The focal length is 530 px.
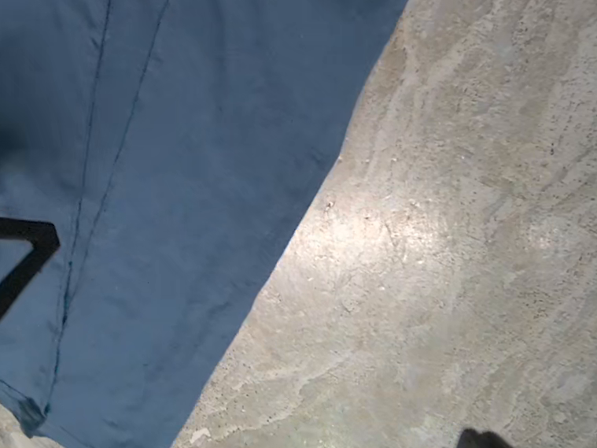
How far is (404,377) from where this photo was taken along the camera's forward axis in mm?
336

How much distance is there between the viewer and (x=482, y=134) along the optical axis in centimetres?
26.8

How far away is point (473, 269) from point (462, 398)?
0.079 metres

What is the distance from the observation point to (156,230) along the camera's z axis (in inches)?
12.18

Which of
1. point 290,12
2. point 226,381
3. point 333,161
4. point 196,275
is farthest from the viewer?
point 226,381

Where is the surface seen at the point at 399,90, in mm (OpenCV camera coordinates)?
(45, -60, 261)

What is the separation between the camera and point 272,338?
0.338 metres

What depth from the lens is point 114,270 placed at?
0.328m

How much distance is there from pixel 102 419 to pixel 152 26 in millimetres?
287

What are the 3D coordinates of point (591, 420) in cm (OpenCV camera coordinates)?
(14.7, 9.3, 32.8)

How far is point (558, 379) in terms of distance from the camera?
12.53 inches

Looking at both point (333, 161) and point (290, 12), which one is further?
point (333, 161)

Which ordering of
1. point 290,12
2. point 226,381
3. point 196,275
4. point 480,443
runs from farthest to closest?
point 226,381
point 196,275
point 290,12
point 480,443

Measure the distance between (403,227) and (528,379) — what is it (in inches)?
4.02

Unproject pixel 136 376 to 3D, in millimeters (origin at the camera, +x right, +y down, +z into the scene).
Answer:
(-116, 100, 371)

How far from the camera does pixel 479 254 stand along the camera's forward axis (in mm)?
294

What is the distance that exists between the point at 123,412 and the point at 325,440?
0.477ft

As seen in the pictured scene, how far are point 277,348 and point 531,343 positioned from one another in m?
0.134

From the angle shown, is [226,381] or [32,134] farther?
[226,381]

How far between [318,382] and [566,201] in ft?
0.544

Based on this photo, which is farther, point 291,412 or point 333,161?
point 291,412

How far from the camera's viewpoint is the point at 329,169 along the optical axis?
279mm

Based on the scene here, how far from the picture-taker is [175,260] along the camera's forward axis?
0.318 m
